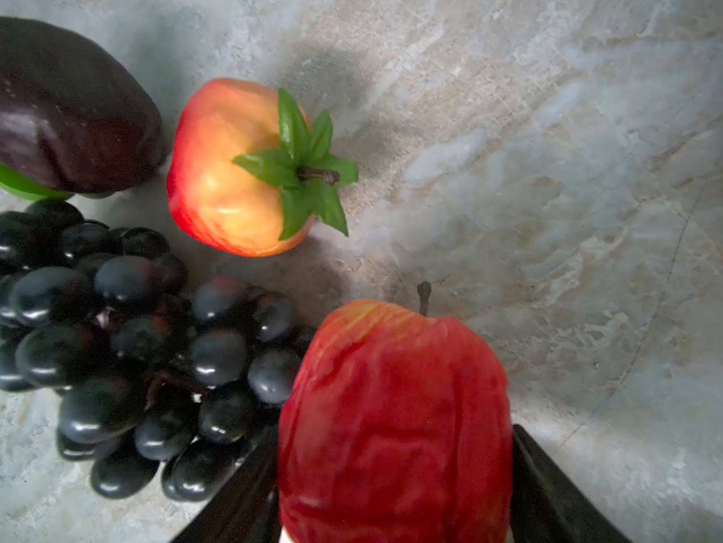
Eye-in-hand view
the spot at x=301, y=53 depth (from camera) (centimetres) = 14.9
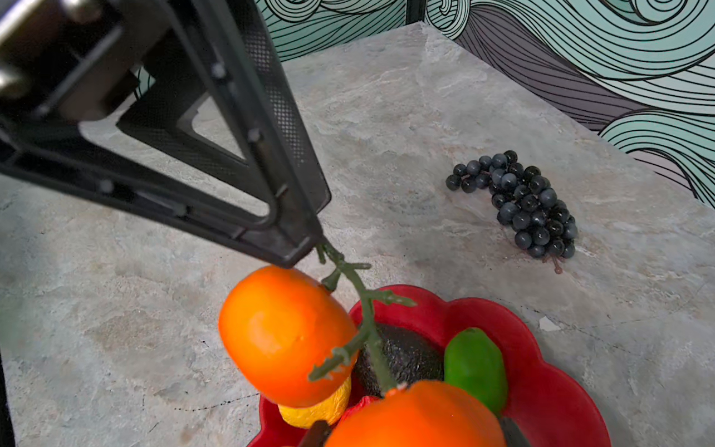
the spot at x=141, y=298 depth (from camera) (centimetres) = 38.4
